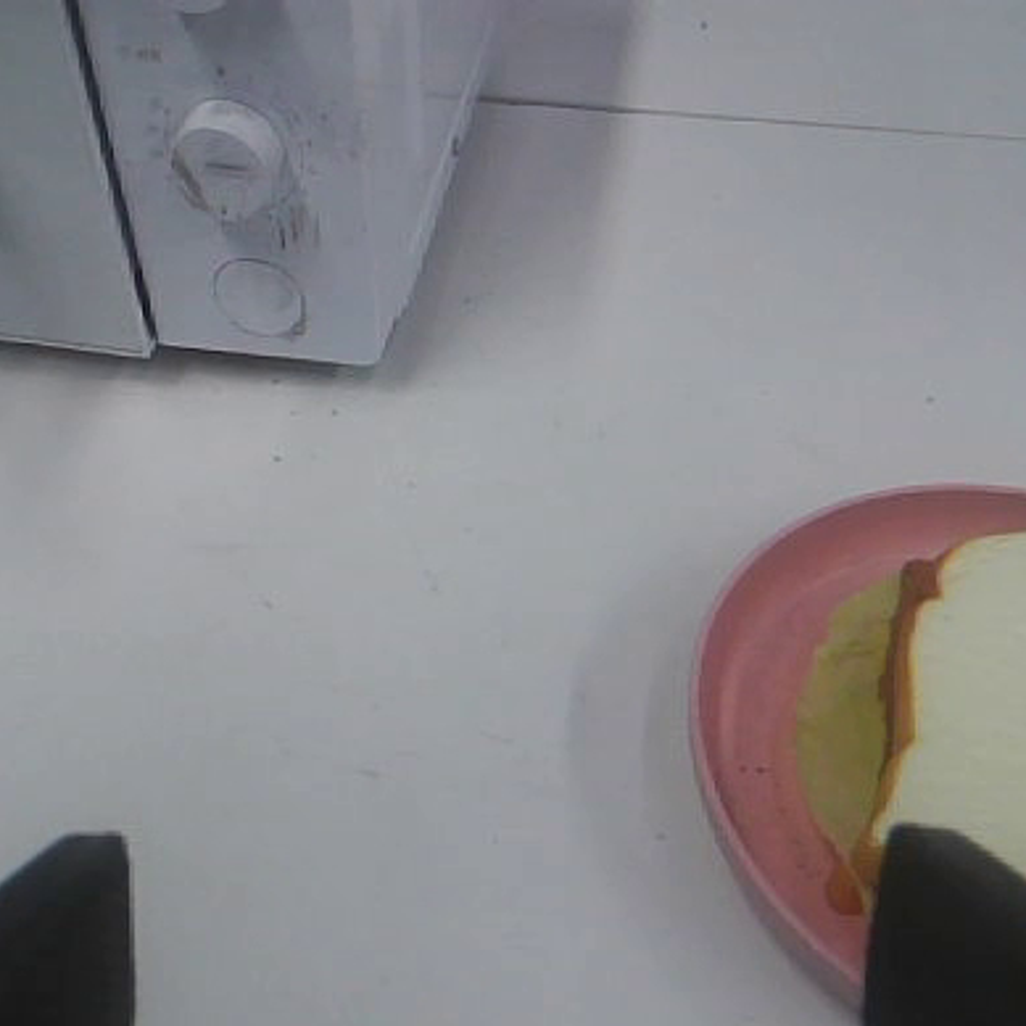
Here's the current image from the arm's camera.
> where is the microwave at column 122, row 178 relative to the round button at column 265, row 301 in camera left/right, up/down, forward/back terms?
left: 4.6 centimetres; up: 3.8 centimetres; back: 3.2 centimetres
> For the round pink plate at column 768, row 621 to end up at the round white knob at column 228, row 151, does it shift right or left?
left
> Can you confirm whether the round white knob is wider than 2 centimetres? (Y/N)
Y
> With the round button as the fixed target, is the round pink plate at column 768, row 621 moved down or up in the image?
up
> Does the round button span less than 6 centimetres in width? (Y/N)
Y
> The round pink plate at column 768, row 621 is the goal: which vertical direction on screen gets the round white knob there?
down
